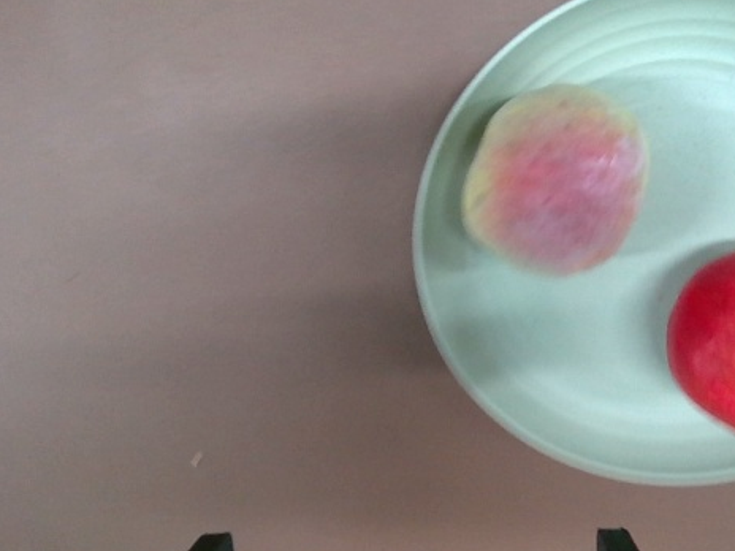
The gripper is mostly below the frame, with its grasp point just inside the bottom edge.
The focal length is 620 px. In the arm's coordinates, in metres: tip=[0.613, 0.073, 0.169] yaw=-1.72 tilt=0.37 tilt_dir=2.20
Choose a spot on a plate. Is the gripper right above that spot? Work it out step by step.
Plate: pixel (707, 64)
Spot straight below the gripper: (519, 319)
Error right in the image ≈ 0.074 m
Error up in the image ≈ 0.120 m
Image right, in the arm's axes = (cos(yaw), sin(yaw)) = (cos(-1.72), sin(-1.72)) = (-0.149, -0.989)
Image up, in the arm's axes = (-sin(yaw), cos(yaw)) = (0.989, -0.149)
Move = error right * image right + error up * image up = 0.074 * (-0.149, -0.989) + 0.120 * (0.989, -0.149) = (0.108, -0.091) m
New position = tip + move = (0.613, 0.073) + (0.108, -0.091) = (0.721, -0.018) m
Distance to move = sqrt(0.108^2 + (-0.091)^2) = 0.141 m
Lined up (within 0.02 m)? 0.141 >= 0.02, so no
